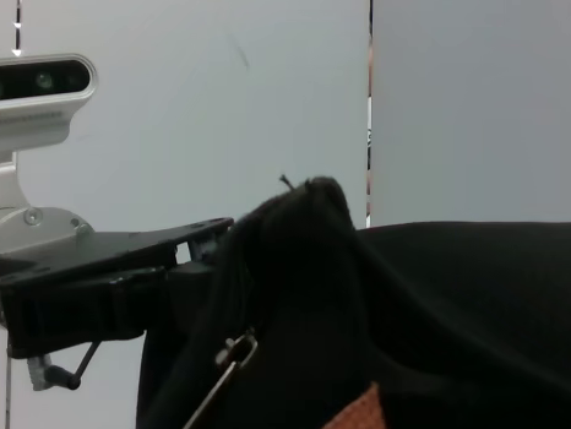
Is pixel [353, 137] nearer the camera than pixel [487, 6], or is it the reverse? pixel [487, 6]
Which of these is closer to the viewer: pixel [538, 49] or pixel [435, 56]? pixel [538, 49]
Checking: how far is pixel [487, 6] from pixel [538, 49]? A rough figure will do. Say it as you would aloud. nine centimetres
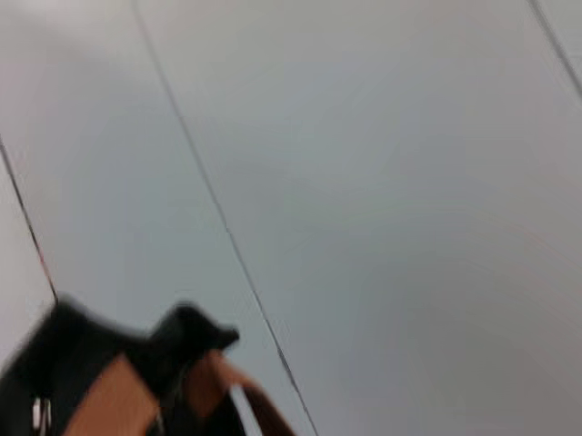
Is pixel [100, 40] nearer the camera than pixel [446, 325], or is it the reverse? pixel [446, 325]
Checking: how far is pixel [402, 127] from pixel [442, 358]? A rough figure will do. Say it as you would aloud. twenty-three centimetres
